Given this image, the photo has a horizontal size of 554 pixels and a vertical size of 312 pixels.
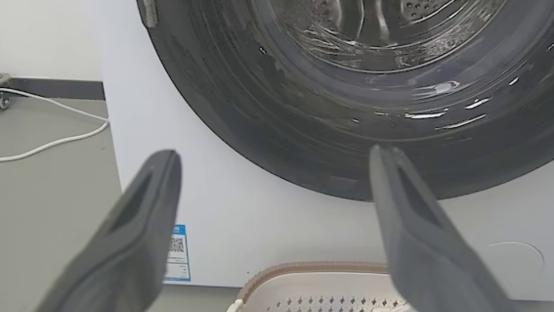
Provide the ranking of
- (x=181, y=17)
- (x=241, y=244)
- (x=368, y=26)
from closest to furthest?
(x=181, y=17)
(x=368, y=26)
(x=241, y=244)

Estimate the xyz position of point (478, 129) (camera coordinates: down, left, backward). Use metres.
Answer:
(-0.027, -0.204, -0.480)

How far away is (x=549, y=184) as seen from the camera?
21.86 inches

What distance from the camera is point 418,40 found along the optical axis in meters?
0.506

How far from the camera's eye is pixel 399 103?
522 mm

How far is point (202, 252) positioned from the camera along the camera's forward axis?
652 millimetres

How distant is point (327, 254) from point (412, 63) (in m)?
0.274

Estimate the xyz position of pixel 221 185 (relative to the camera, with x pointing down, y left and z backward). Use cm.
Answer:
(3.5, 6.8, -58.4)

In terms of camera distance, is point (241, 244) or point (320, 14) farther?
point (241, 244)

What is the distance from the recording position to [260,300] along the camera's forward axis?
0.553 metres

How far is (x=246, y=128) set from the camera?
0.497 metres

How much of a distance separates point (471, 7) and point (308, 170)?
0.242 metres

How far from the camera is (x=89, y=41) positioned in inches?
44.33

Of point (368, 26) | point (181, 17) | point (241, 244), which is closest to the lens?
point (181, 17)

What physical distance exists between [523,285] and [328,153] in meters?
0.373

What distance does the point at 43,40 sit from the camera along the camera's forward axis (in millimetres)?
1131

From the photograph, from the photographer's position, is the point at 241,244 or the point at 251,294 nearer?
the point at 251,294

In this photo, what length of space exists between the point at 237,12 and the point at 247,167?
0.618ft

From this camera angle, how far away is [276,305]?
0.576 m

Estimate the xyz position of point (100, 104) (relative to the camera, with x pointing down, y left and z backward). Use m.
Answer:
(-0.127, 0.435, -1.189)

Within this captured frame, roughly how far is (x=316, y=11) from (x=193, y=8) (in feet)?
0.428

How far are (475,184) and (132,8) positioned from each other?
391mm
